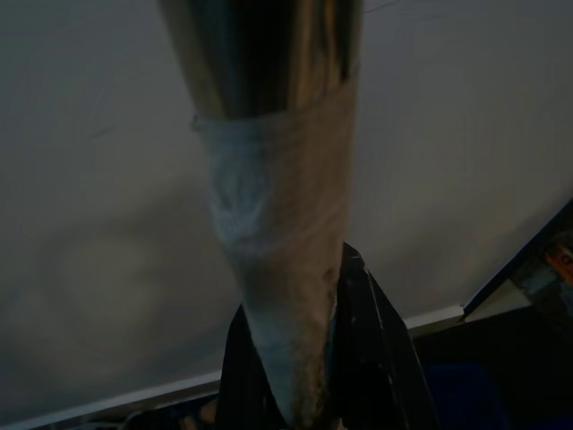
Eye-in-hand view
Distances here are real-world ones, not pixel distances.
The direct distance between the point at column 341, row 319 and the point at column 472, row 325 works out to 869 mm.
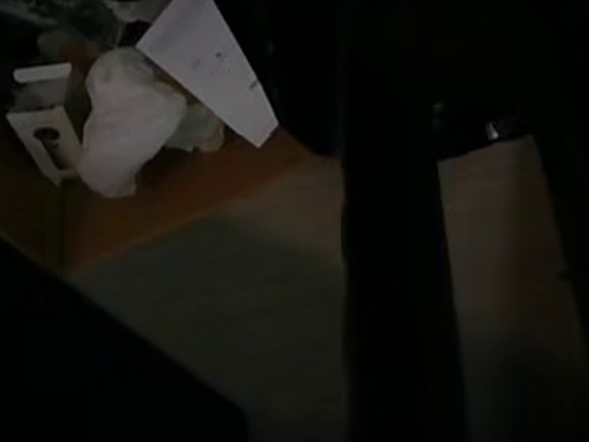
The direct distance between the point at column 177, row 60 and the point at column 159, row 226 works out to 176 mm.
